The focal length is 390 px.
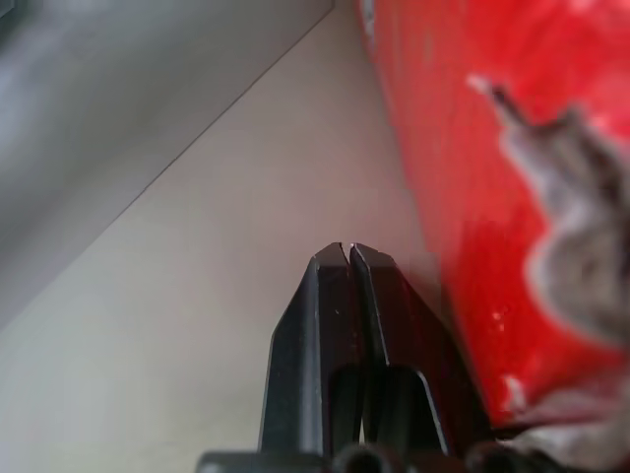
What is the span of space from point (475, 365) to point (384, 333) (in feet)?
0.058

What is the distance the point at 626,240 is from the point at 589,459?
0.034 meters

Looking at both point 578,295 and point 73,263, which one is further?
point 73,263

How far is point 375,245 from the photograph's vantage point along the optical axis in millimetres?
101

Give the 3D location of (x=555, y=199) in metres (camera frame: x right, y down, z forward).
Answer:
(0.042, -0.007, 0.068)

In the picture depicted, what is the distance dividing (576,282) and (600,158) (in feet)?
0.072

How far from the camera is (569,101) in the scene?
0.215 ft

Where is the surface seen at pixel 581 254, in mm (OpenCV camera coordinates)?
(44, 3, 63)

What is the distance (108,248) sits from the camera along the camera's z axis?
0.126m

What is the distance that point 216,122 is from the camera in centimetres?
13.2

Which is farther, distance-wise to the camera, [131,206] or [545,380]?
[131,206]

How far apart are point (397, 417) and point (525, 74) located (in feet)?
0.213

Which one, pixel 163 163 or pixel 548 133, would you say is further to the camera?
pixel 163 163

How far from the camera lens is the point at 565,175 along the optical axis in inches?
2.72

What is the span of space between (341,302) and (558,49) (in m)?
0.056

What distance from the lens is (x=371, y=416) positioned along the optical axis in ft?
0.221

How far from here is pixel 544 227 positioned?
0.066 m

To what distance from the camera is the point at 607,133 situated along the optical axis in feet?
0.201

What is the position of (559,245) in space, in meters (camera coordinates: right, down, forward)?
(0.041, 0.001, 0.064)

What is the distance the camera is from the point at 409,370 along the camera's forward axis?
63 mm
